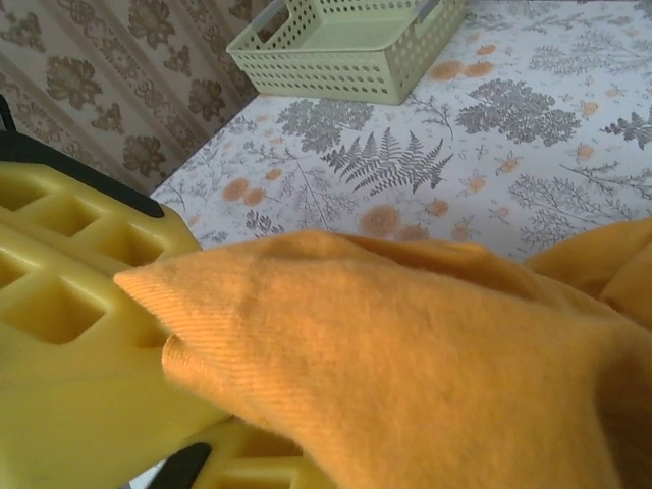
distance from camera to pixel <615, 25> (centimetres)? 42.6
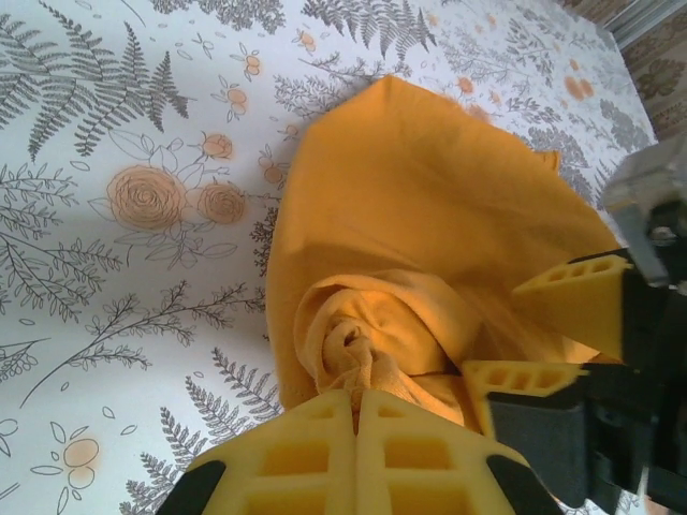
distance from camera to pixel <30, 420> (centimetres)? 17.6
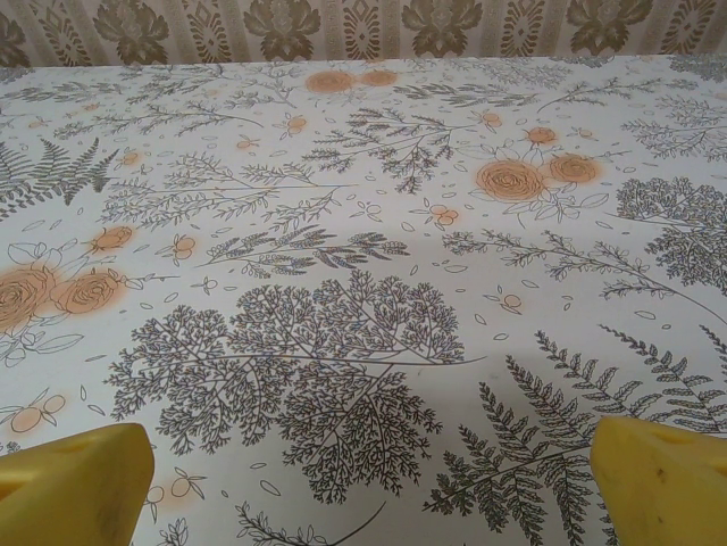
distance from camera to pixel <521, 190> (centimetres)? 26.1
